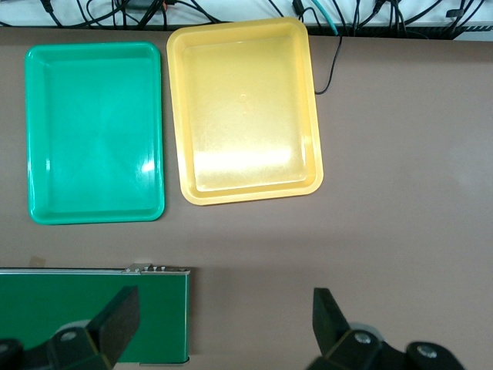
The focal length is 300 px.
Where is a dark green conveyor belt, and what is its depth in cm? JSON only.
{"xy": [92, 307], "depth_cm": 50.2}
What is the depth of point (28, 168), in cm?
54.9
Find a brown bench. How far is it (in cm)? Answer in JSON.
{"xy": [401, 154], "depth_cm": 57.9}
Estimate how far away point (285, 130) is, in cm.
57.8
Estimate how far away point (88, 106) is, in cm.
57.4
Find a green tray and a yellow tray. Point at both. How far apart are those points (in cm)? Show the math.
Green tray: pixel (94, 51), depth: about 56.4 cm
Yellow tray: pixel (239, 28), depth: about 55.1 cm
Offset across the image: about 28.1 cm
Depth offset = 56.4 - 55.1 = 1.3 cm
Straight-line distance = sqrt(offset across the image^2 + depth offset^2) = sqrt(28.1^2 + 1.3^2) = 28.1 cm
